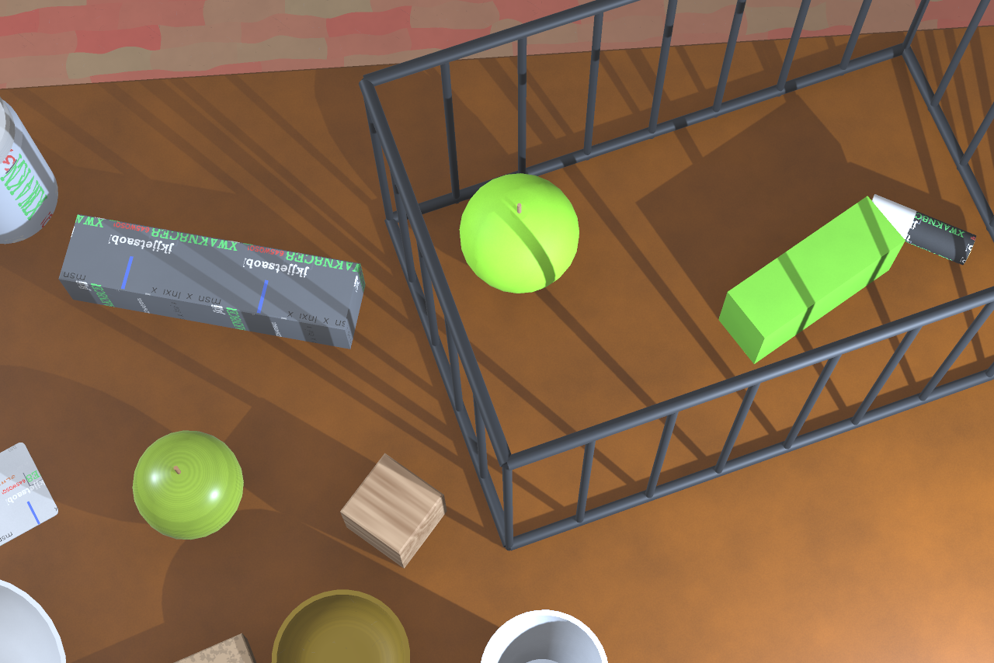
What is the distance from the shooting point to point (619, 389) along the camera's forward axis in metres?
1.10

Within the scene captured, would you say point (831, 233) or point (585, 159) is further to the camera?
point (585, 159)

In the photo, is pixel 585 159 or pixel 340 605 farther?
pixel 585 159

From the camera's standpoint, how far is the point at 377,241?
1.13 m

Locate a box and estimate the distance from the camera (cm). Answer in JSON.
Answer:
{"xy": [213, 281], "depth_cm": 108.3}

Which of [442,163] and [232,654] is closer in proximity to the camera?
[232,654]

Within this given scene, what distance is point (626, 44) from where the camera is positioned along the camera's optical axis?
7.252 feet

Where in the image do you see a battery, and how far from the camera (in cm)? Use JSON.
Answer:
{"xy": [927, 231], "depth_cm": 110.8}

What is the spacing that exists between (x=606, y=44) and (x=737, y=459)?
1.22 meters

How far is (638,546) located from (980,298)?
276 millimetres

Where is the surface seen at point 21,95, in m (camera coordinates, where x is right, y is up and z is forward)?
(-0.322, 0.160, 1.171)

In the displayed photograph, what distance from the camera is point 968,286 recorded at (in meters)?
1.12

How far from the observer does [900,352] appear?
3.099ft

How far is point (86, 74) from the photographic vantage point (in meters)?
2.21

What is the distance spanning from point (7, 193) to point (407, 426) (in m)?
0.29

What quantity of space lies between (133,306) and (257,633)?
0.23 metres

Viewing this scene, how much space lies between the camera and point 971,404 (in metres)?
1.09

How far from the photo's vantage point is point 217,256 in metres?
1.09

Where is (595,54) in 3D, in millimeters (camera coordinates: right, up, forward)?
(58, 162, 1012)
